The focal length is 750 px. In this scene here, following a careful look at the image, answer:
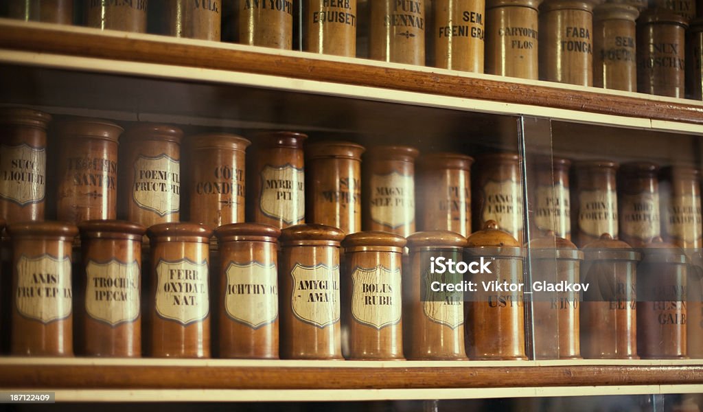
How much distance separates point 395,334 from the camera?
1.13m

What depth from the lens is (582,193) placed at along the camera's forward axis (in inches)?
55.8

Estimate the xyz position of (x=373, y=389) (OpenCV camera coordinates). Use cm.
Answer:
(3, 26, 107)

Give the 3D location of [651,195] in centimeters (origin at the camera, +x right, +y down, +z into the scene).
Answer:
(58, -2, 145)

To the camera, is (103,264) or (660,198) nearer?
(103,264)

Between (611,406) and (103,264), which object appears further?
(611,406)

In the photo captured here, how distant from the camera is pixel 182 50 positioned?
104cm

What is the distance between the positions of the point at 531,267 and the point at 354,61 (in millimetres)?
434

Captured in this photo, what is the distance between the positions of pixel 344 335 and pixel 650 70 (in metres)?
0.75

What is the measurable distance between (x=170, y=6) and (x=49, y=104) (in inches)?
9.3

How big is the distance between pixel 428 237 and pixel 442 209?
13 cm

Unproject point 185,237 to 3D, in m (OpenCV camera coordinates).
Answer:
(-0.23, 0.04, 1.06)

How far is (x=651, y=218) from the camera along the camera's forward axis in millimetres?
1442

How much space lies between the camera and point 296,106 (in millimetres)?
1175

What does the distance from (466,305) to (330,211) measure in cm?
26

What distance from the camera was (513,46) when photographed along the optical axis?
1.27 metres

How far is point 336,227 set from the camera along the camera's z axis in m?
1.18

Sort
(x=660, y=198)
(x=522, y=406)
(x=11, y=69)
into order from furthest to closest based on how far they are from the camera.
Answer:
(x=660, y=198) → (x=522, y=406) → (x=11, y=69)

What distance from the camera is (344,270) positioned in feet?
3.80

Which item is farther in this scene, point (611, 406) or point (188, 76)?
point (611, 406)

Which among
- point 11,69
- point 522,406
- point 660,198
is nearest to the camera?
point 11,69

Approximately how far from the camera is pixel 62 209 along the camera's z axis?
1.09 metres

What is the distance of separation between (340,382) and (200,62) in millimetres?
488
